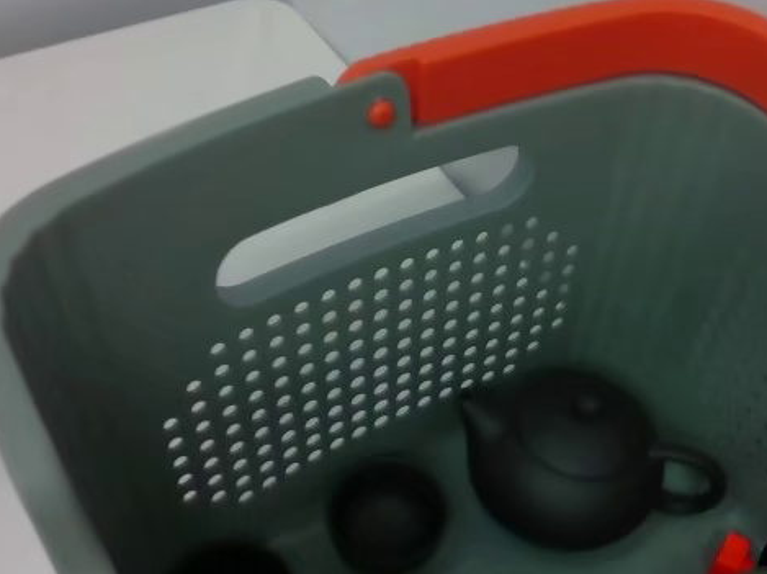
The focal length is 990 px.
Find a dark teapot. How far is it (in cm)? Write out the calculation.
Pixel: (566, 458)
Edge pixels: (563, 368), (616, 538)
Size in pixels = √((616 - 563)² + (538 - 368)²) = 178 px
Actual size ≈ 6.9 cm
Distance = focal length · actual size / size in pixels = 990 · 6.9 / 178 = 38.4 cm
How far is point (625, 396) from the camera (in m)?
0.389
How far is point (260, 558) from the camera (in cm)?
36.2
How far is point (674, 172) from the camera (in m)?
0.344
